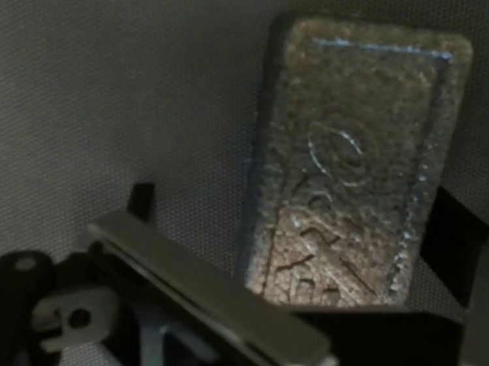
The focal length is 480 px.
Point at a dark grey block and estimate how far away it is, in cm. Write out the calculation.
Location: (363, 87)
Edge pixels: (255, 151), (438, 179)
Span in pixels = sqrt((438 - 255)^2 + (179 - 151)^2) = 185 px
Actual span ≈ 5.1 cm
Distance from the camera = focal length * actual span / span in pixels = 480 * 5.1 / 185 = 13.2 cm
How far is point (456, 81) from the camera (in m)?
0.13
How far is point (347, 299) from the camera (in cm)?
14.4
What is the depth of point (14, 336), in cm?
8.1
